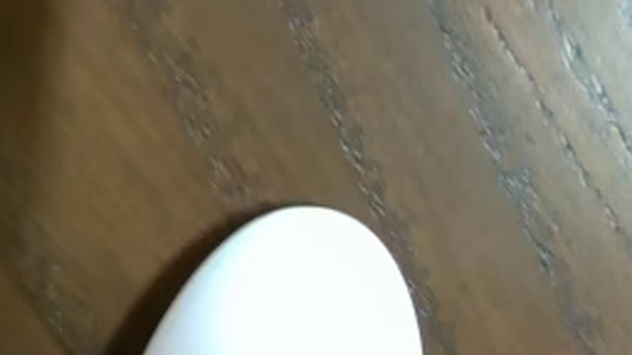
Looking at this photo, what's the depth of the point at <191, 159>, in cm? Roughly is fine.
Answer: 9 cm.
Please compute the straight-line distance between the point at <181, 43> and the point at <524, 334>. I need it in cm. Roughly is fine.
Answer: 5 cm.
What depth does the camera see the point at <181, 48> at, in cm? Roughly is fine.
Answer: 8 cm.
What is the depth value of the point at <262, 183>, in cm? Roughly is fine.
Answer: 9 cm.
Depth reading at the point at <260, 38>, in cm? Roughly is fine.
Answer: 8 cm.
